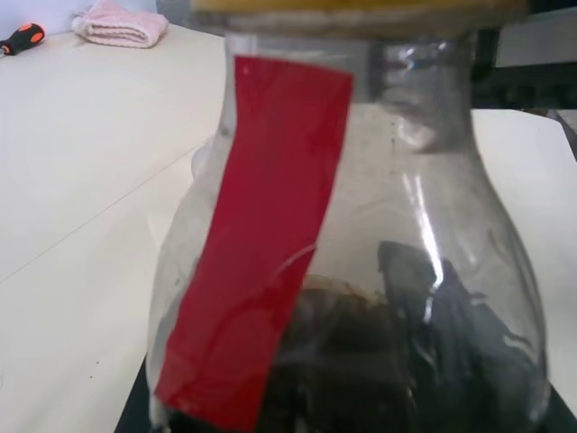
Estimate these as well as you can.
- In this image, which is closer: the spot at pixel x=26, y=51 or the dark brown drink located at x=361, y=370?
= dark brown drink located at x=361, y=370
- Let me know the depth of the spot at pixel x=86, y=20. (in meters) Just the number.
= 0.544
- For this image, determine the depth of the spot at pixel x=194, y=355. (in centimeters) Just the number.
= 9.2
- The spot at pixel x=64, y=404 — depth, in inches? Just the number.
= 6.6
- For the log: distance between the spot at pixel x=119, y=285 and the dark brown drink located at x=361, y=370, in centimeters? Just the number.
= 18.9
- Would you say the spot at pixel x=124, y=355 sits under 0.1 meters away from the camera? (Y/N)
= N.
